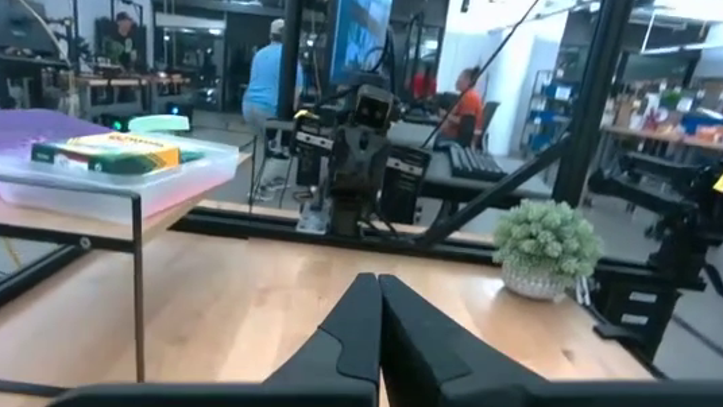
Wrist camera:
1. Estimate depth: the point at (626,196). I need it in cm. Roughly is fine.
The range from the camera to the point at (626,196) is 95 cm.
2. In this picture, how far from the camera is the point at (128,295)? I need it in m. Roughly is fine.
From where the picture was taken, the point at (128,295) is about 0.49 m away.
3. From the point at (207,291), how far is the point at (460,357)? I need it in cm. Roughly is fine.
The Euclidean distance from the point at (207,291) to the point at (460,357) measures 51 cm.
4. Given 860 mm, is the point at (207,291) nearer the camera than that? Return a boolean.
True
